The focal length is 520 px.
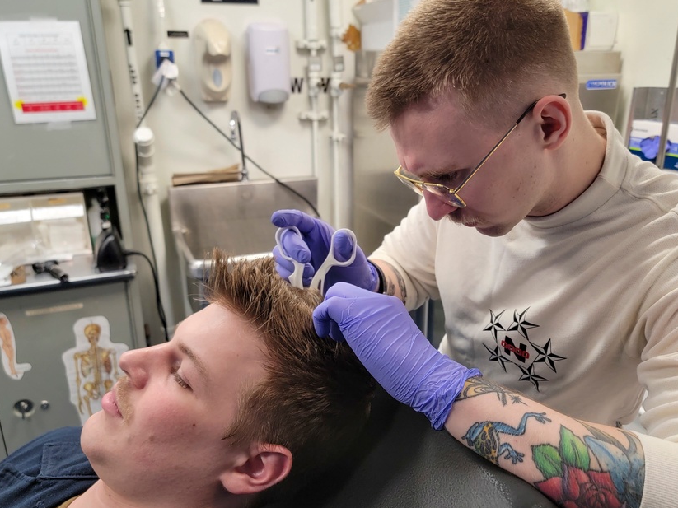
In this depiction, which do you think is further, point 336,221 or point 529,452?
point 336,221

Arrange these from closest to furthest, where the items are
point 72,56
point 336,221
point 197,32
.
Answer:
point 72,56, point 197,32, point 336,221

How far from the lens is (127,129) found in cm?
253

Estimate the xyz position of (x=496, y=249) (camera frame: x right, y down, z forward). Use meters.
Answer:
(0.38, -0.01, 1.24)

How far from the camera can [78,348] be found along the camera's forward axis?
7.19 feet

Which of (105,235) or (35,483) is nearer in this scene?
(35,483)

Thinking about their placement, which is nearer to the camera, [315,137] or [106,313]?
[106,313]

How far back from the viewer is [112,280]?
6.89ft

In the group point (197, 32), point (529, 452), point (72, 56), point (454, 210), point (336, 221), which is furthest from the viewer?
point (336, 221)

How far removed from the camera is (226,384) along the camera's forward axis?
3.17ft

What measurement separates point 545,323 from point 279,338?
57cm

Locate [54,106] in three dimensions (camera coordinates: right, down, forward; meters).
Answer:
(-1.07, -0.56, 1.99)

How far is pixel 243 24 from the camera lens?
2.59m

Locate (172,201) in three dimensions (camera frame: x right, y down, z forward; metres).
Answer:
(-0.83, -0.26, 2.60)

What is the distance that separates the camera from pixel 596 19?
225 cm

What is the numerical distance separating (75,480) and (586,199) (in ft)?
4.10

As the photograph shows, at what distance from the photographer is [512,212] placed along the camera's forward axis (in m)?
0.99

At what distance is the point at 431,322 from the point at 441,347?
30.9 inches

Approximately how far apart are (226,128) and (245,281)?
1.81m

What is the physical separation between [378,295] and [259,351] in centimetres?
26

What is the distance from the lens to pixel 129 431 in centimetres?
97

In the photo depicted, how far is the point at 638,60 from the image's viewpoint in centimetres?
223

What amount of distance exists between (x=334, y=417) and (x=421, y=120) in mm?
571
